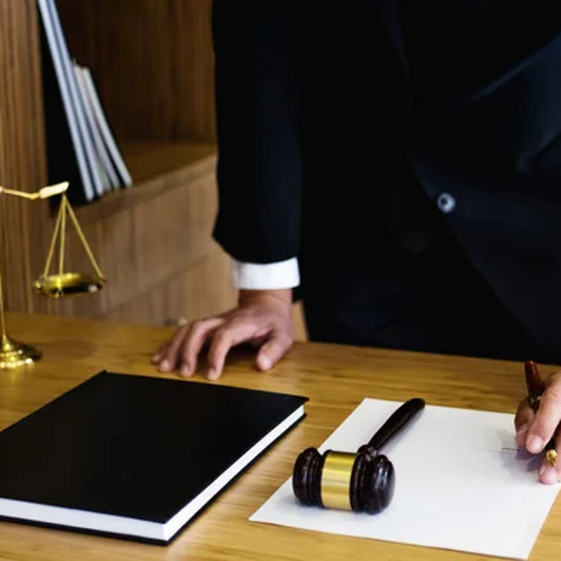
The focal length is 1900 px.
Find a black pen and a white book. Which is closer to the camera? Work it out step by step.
Black pen: at (535, 399), depth ≈ 169.7 cm
White book: at (96, 132), depth ≈ 240.9 cm
Comparison: 169.7 < 240.9
Closer: black pen
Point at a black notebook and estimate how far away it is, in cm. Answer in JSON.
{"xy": [116, 457], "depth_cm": 162.2}
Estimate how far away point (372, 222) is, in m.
2.181
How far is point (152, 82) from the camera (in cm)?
277.4
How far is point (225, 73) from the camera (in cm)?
209.7
